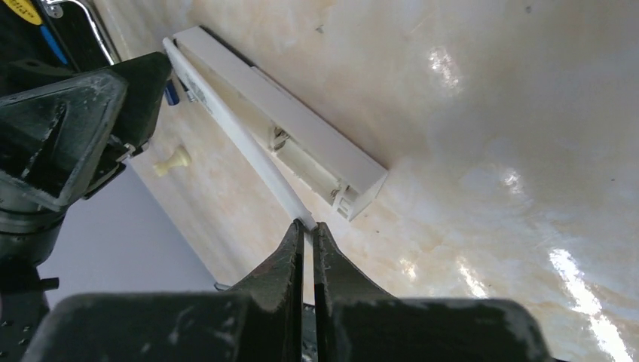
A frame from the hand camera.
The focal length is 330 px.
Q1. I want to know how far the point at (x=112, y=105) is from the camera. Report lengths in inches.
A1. I'd estimate 6.9 in.

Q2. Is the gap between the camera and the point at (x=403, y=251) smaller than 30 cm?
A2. yes

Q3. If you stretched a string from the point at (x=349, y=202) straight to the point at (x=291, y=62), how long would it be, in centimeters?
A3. It comes to 7.8 cm.

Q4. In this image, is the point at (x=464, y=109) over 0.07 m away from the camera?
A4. yes

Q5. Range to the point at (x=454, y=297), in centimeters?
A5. It's about 17.8 cm away.

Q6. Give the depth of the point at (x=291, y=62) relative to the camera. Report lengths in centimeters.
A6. 16.8 cm, roughly.

